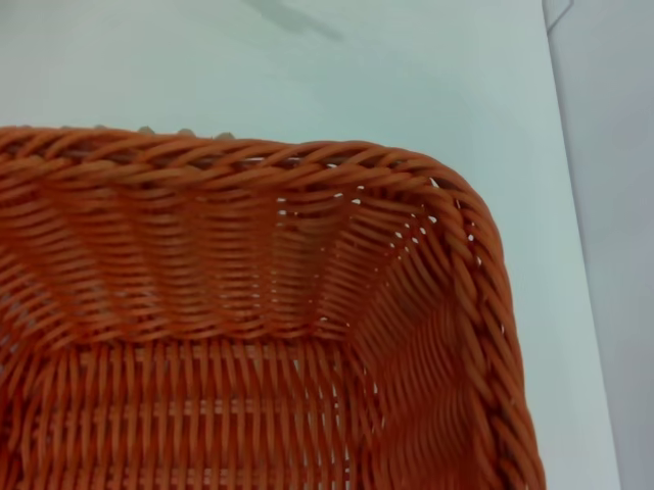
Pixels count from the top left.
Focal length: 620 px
Input: i need the depth for pixel (212, 110)
In cm, please.
Output: 35.4 centimetres
Input: i need the depth for pixel (538, 260)
In cm, please.
Output: 38.5 centimetres
Input: i need the depth for pixel (474, 120)
In cm, please.
Output: 42.7 centimetres
Input: i need the depth for pixel (488, 133)
In cm, please.
Output: 42.6 centimetres
